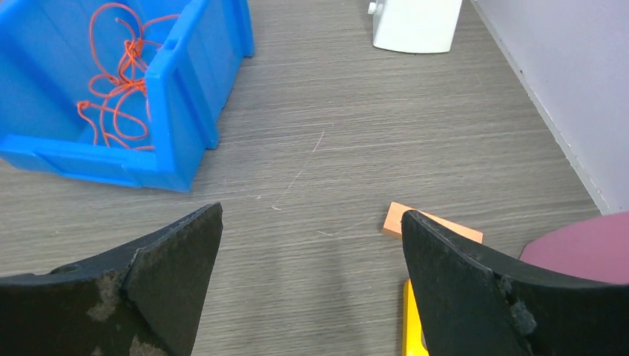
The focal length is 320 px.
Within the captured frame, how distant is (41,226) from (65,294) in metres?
0.278

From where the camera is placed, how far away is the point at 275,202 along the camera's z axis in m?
0.279

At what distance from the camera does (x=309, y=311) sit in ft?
0.766

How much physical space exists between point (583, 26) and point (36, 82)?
0.526m

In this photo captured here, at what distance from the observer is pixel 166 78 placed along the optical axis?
0.671ft

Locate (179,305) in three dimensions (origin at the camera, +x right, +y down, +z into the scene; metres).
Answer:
(-0.045, 0.042, 0.105)

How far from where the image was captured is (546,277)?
72mm

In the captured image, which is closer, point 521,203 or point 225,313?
point 225,313

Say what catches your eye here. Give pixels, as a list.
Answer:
- orange tile [394, 218]

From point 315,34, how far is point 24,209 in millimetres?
351

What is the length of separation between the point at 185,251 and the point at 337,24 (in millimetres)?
385

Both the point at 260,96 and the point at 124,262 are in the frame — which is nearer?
the point at 124,262

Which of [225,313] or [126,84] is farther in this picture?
[126,84]

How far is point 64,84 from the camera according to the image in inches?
11.31

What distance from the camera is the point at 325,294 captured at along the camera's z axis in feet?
0.787

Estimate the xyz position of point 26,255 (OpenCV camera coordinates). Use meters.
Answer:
(-0.231, 0.061, 0.253)

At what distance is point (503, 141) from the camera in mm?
317

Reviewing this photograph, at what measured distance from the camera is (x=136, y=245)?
0.097 metres
